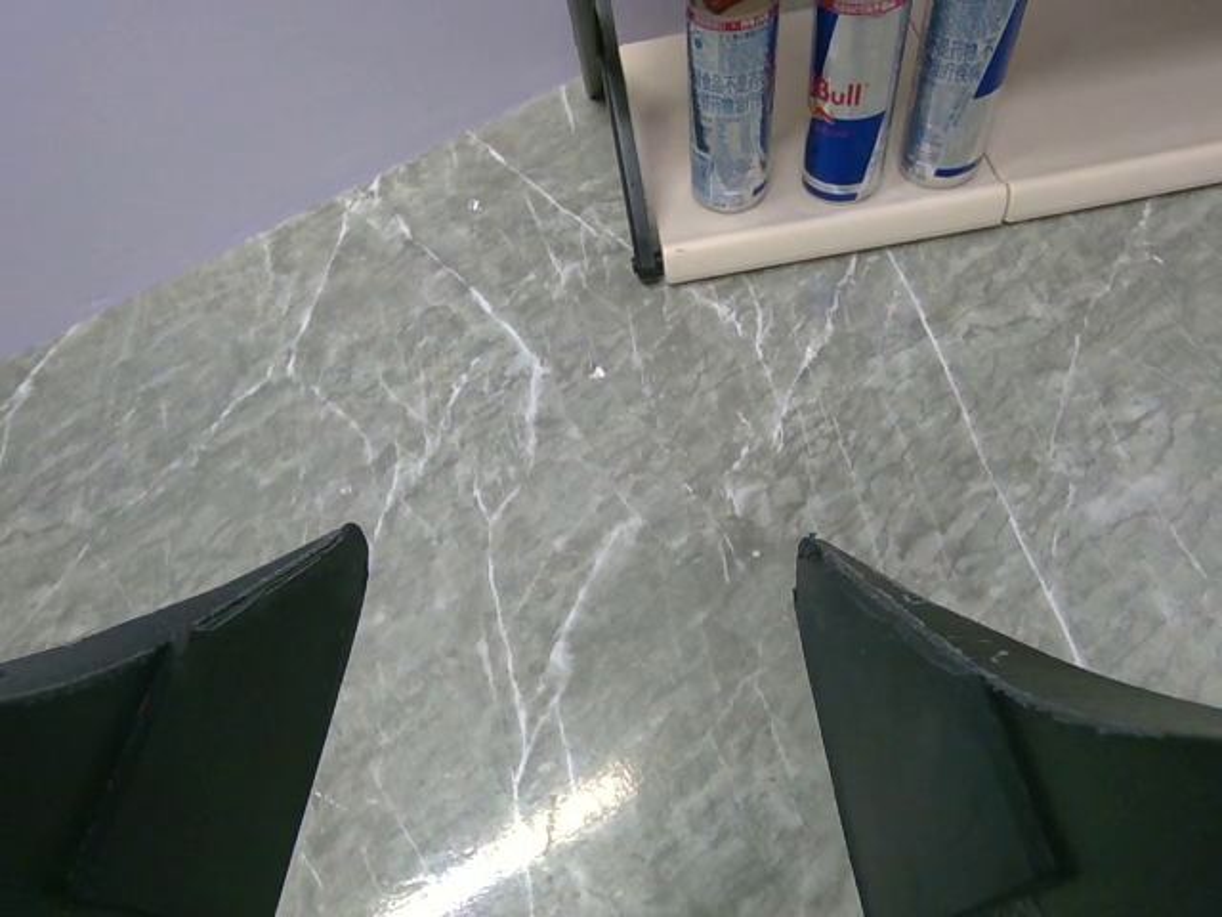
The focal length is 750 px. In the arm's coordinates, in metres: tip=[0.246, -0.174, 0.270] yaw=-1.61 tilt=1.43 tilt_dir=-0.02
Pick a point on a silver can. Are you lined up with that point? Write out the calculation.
Silver can: at (732, 37)
Going straight down, the gripper lands at: (661, 770)
Offset right in the image ≈ 0.056 m
Offset up in the image ≈ 0.348 m
Image right, in the arm's axes = (cos(yaw), sin(yaw)) = (cos(-1.61), sin(-1.61)) = (-0.039, -0.999)
Image up, in the arm's axes = (-sin(yaw), cos(yaw)) = (0.999, -0.039)
Move = offset right · image right + offset up · image up = 0.056 · (-0.039, -0.999) + 0.348 · (0.999, -0.039) = (0.345, -0.070) m
Target = tip + move = (0.246, -0.174) + (0.345, -0.070) = (0.591, -0.244) m
Length of the move = √(0.345² + (-0.070)²) = 0.352 m
Lined up (within 0.02 m)? 0.352 ≥ 0.02, so no
